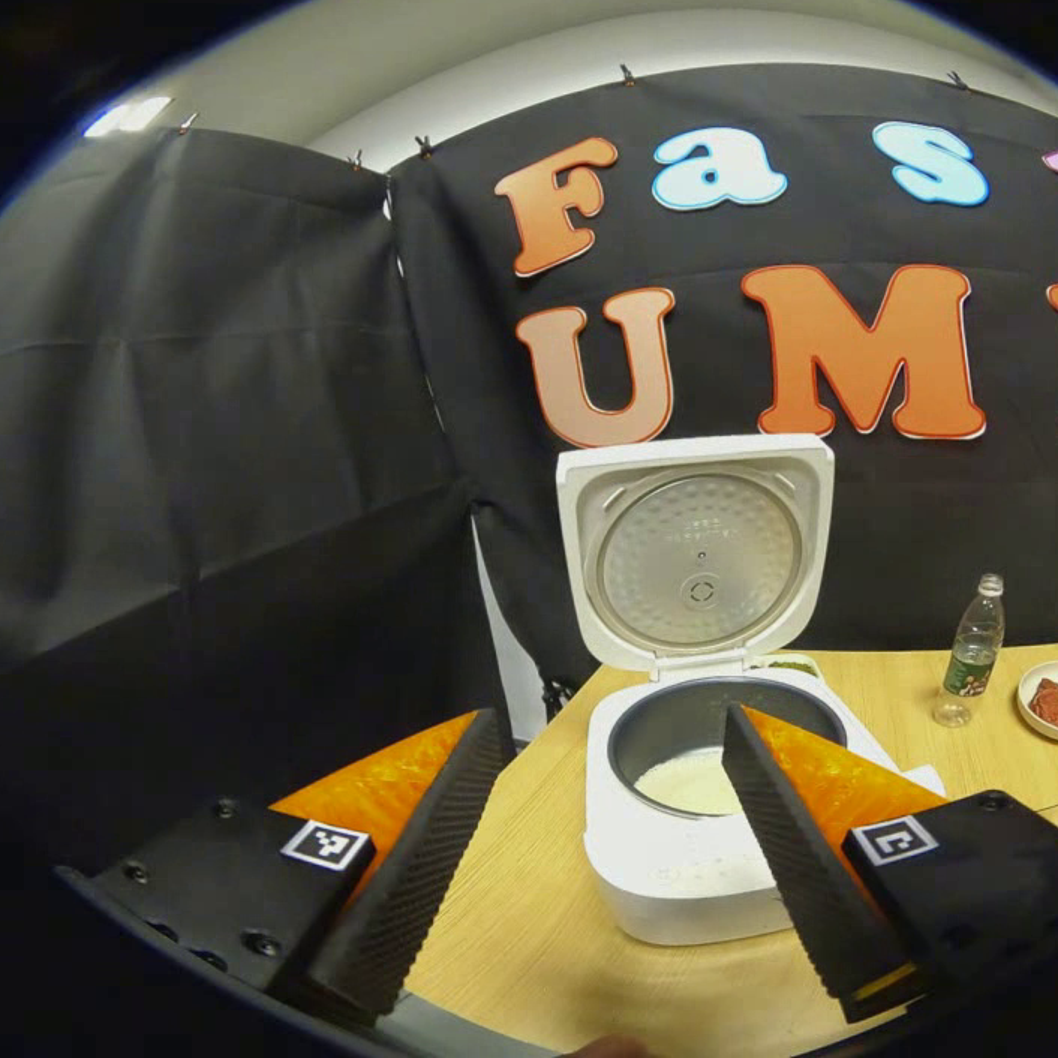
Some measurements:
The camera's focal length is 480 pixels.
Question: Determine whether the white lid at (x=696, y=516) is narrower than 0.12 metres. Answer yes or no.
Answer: No.

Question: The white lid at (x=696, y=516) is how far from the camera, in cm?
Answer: Approx. 41.6 centimetres.

